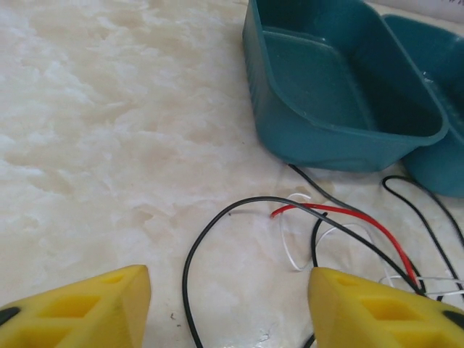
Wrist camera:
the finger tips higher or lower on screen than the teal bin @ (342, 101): lower
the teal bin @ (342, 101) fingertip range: 11.5 in
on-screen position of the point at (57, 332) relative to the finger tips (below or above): below
